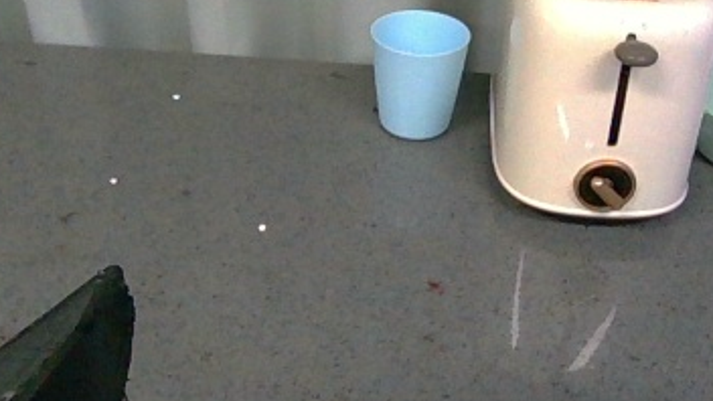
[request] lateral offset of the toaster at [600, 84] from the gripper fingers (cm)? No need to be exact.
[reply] 12 cm right
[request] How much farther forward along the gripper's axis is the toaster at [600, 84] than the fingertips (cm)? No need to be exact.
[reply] 37 cm
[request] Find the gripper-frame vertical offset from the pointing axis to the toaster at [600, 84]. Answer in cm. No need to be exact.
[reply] 16 cm down
